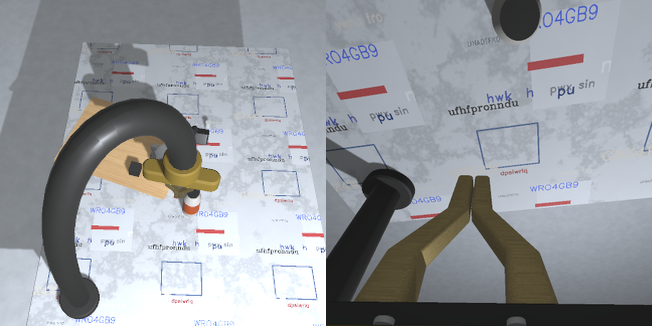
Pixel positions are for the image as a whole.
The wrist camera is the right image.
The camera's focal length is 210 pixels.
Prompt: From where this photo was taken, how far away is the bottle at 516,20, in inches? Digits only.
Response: 6.2

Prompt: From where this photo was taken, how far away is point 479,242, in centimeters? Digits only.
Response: 171.9

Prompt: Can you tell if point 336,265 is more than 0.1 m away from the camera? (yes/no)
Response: Yes.

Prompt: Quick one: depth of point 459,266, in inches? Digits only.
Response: 77.1

